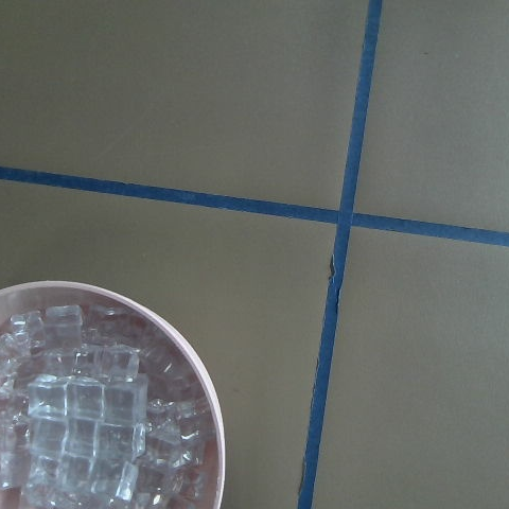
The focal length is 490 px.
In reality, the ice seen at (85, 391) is 2.3 cm wide.
